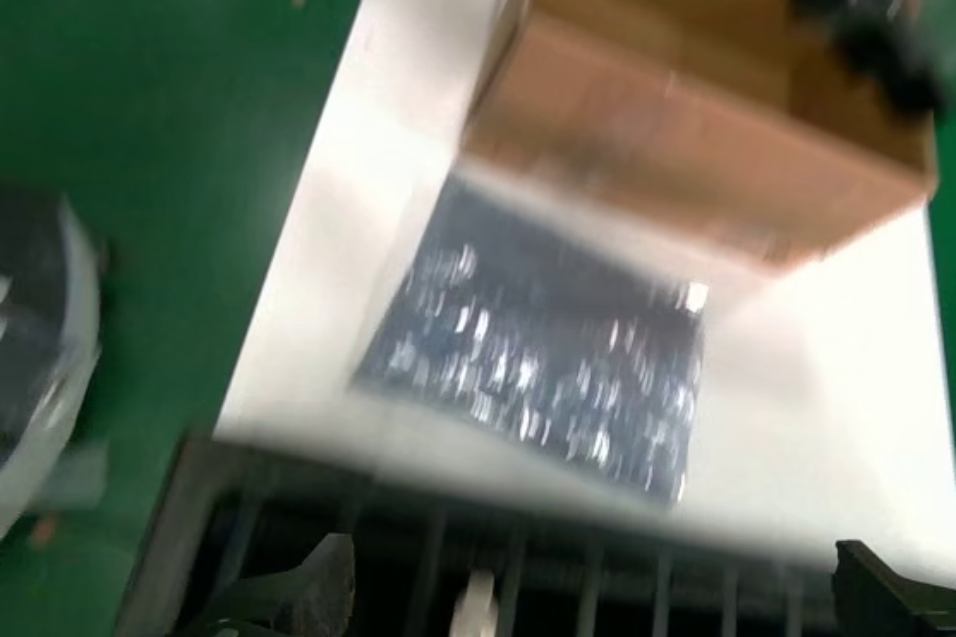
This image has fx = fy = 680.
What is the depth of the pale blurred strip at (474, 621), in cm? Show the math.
Actual size: about 2.1 cm
Edges: (451, 619), (498, 625)
Size in pixels = sqrt((498 - 451)^2 + (625 - 619)^2) = 47 px
Depth = focal length * actual size / size in pixels = 680 * 2.1 / 47 = 30.4 cm
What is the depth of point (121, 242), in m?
1.07
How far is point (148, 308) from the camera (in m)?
1.05
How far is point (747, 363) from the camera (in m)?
0.56
